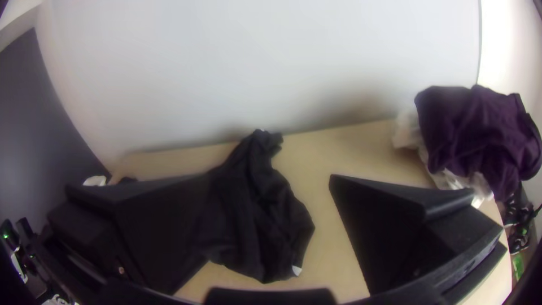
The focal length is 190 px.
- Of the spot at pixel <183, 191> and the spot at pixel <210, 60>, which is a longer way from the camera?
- the spot at pixel <210, 60>
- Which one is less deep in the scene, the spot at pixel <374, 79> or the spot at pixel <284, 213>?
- the spot at pixel <284, 213>
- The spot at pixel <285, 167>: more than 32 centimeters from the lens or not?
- yes
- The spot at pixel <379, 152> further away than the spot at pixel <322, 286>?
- yes
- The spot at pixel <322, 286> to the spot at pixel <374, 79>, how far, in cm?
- about 53.3 centimeters
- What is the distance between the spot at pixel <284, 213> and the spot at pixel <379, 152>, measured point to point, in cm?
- about 23.9 centimeters
